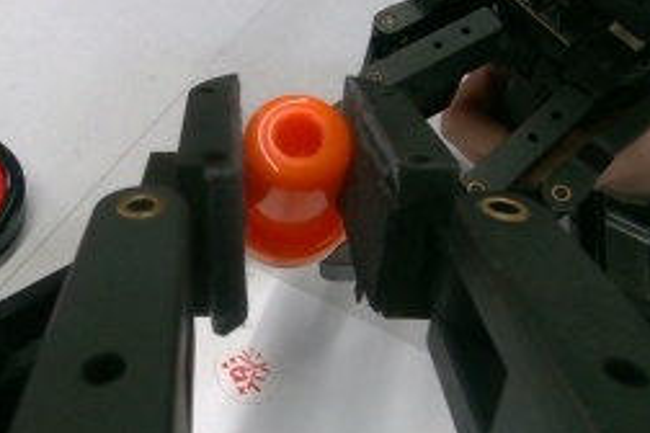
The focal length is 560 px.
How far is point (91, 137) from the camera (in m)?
0.242
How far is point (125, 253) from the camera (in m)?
0.067
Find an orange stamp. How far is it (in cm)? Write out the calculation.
Pixel: (297, 179)
Edges: (297, 96), (297, 264)
Span in the image = 264 - 96 = 168 px
Real span: about 3.2 cm
Depth = focal length * real span / span in the image = 560 * 3.2 / 168 = 10.7 cm
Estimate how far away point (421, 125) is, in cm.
9.3
